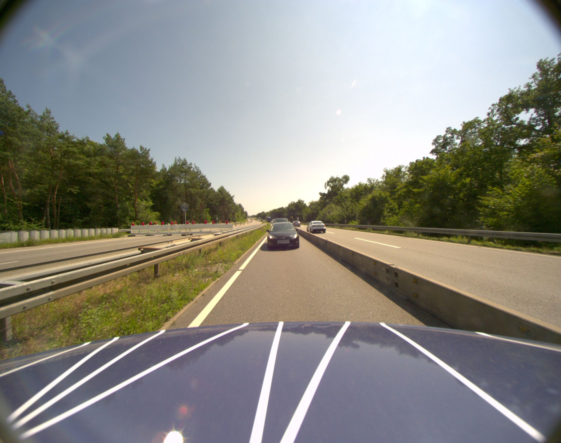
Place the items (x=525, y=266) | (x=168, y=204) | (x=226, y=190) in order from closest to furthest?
(x=525, y=266), (x=168, y=204), (x=226, y=190)

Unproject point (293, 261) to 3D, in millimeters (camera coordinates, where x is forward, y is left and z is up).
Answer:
(8235, -507, -1569)

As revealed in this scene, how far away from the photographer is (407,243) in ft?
40.9

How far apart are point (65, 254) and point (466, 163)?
104 ft

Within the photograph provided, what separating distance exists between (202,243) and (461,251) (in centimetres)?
1192

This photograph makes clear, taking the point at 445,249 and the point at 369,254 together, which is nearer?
the point at 369,254

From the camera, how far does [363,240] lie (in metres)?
15.0

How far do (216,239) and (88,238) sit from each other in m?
14.1

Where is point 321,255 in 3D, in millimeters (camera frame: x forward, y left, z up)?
(9302, -1872, -1493)

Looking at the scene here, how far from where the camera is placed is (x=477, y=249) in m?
9.76

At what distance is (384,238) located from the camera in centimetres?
1607

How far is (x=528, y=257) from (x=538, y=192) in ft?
25.1

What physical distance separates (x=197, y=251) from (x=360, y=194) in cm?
5333

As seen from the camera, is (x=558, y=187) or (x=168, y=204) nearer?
(x=558, y=187)

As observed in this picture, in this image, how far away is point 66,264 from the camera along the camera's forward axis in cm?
657

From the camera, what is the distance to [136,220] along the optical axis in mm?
33821

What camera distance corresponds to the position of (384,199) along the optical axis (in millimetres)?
29103

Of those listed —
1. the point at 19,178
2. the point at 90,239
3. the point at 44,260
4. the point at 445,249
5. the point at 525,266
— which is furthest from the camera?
the point at 19,178

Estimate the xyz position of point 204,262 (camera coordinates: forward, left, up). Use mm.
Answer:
(7319, 2851, -1445)

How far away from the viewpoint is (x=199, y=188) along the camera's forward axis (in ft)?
161

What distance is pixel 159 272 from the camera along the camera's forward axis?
17.0 ft

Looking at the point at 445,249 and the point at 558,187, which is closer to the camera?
the point at 445,249

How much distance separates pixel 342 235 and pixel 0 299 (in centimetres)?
1985
